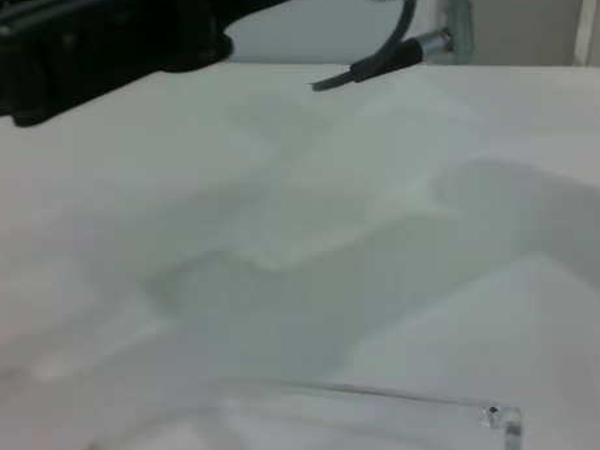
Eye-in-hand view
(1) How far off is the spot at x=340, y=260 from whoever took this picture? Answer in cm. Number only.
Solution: 37.8
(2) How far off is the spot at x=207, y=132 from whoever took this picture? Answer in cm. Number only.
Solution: 49.6
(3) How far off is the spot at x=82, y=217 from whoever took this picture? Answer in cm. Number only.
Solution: 41.5
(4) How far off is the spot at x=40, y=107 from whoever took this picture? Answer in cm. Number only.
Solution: 12.7
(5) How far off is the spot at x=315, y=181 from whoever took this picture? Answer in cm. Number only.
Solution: 44.1
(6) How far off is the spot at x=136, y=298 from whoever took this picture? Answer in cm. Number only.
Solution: 35.7
